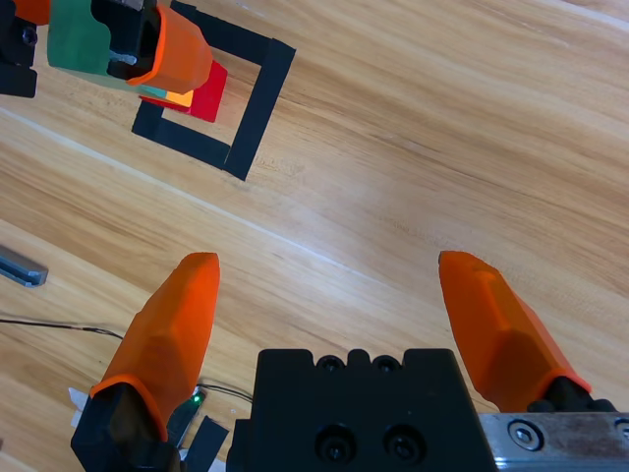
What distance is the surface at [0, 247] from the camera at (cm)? Approximately 34 centimetres
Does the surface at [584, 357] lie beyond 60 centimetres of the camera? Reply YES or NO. NO
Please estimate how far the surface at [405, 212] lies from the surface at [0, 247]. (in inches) Approximately 14 inches
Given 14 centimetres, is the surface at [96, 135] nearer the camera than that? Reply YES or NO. NO
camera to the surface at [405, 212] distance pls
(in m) Approximately 0.28 metres
